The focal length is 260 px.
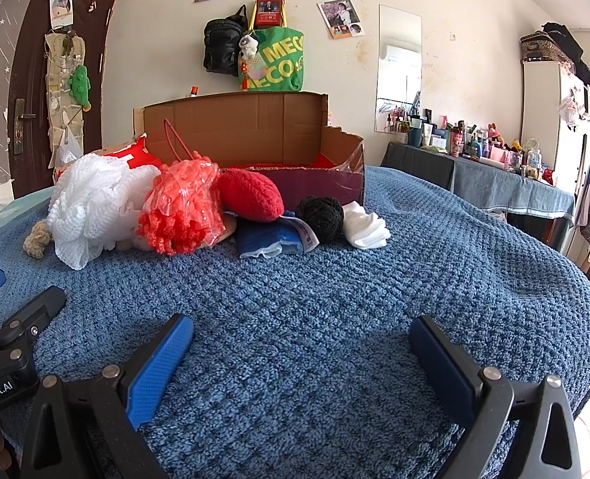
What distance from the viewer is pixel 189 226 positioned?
0.138 meters

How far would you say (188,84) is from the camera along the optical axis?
1217mm

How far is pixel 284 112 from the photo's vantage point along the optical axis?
0.431 metres

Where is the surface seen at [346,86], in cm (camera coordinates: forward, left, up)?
(128.8, -29.2, 87.8)

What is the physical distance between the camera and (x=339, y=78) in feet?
4.149

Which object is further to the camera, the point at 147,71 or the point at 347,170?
the point at 147,71

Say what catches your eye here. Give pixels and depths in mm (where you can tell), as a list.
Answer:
- black yarn ball [322, 212]: 179 mm
- red knitted cushion [252, 195]: 160 mm
- folded blue cloth [269, 240]: 165 mm
- red mesh bath pouf [182, 208]
- white rolled sock [366, 225]: 175 mm
- open brown cardboard box [237, 132]: 443 mm

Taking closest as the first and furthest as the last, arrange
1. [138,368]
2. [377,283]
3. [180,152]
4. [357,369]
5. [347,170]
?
1. [138,368]
2. [357,369]
3. [377,283]
4. [347,170]
5. [180,152]

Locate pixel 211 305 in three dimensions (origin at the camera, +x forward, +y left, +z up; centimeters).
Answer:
(12.0, 4.1, -3.2)

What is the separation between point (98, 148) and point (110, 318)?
5.845 feet

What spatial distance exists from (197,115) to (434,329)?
0.491 meters

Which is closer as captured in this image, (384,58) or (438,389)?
(438,389)

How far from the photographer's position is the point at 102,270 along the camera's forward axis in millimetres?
140

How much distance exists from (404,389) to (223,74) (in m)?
1.567

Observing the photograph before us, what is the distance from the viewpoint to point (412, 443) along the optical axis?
0.185 ft

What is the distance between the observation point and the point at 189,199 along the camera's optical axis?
13.8 centimetres

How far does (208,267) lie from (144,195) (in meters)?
0.065

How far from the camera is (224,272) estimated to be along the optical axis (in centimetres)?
14.9
